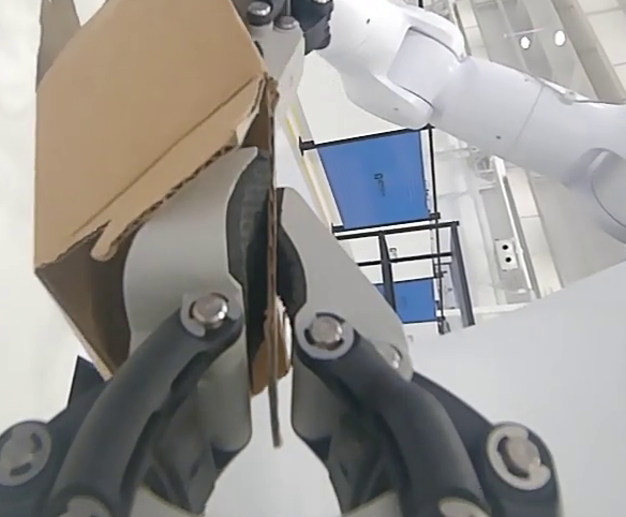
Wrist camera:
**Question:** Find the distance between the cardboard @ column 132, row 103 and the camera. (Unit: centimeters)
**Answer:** 11.7 centimetres.

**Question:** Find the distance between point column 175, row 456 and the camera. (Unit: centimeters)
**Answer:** 8.2 centimetres.

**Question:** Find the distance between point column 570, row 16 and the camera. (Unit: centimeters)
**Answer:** 491.8 centimetres.

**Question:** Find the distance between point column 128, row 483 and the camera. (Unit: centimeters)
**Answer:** 6.6 centimetres.

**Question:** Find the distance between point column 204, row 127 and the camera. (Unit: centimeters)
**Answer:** 10.4 centimetres.

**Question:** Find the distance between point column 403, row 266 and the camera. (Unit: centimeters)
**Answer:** 350.1 centimetres.

